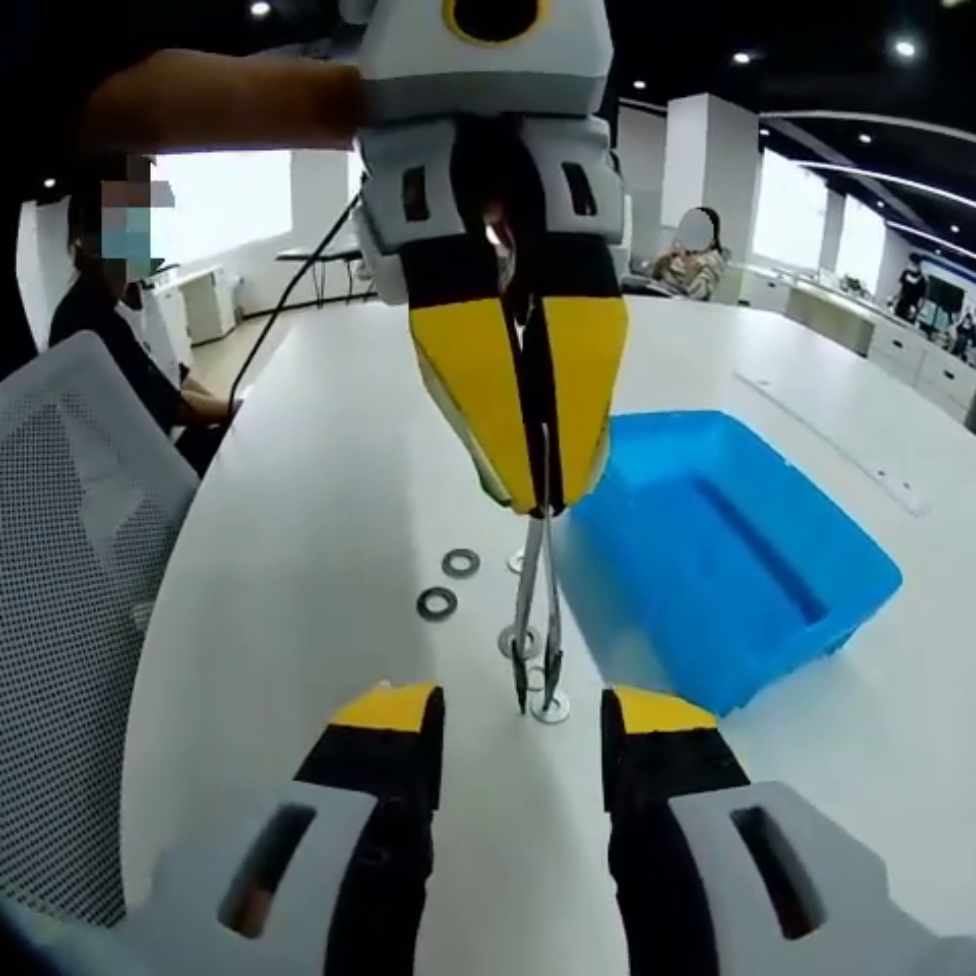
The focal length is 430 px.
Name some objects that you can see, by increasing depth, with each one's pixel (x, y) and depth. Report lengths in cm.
silver metal washer: [560, 708]; 15.7 cm
blue plastic tray: [739, 572]; 21.7 cm
silver metal washer: [458, 564]; 21.8 cm
white cabinet: [761, 291]; 264.2 cm
white cabinet: [204, 301]; 278.7 cm

